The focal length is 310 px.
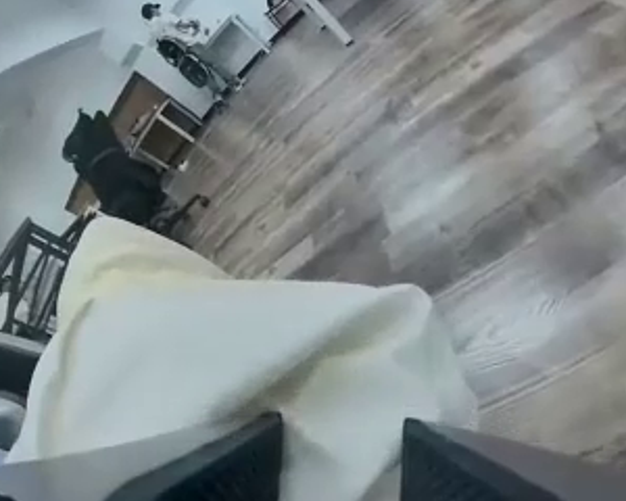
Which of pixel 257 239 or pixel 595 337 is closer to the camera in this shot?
pixel 595 337

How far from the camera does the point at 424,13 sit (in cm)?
114.4

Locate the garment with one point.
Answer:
[230,349]

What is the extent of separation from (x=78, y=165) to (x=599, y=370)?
266.3cm

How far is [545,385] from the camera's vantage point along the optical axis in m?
0.315

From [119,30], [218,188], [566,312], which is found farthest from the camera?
[119,30]

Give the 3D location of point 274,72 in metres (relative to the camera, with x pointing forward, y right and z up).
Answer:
(2.778, -0.381, 1.683)

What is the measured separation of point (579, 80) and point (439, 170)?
35.6cm

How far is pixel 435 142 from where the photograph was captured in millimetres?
695

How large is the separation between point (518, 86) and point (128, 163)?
1.885 metres

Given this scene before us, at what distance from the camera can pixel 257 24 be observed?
3963 millimetres

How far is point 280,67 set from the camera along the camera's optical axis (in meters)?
2.681

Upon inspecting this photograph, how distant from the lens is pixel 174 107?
4681mm

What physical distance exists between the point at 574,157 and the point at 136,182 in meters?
1.946

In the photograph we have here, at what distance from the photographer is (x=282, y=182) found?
1226 millimetres

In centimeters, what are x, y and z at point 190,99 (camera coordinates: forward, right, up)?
(459.3, -192.8, 237.1)

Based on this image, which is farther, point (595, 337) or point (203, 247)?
point (203, 247)

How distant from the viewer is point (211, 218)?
5.663 feet
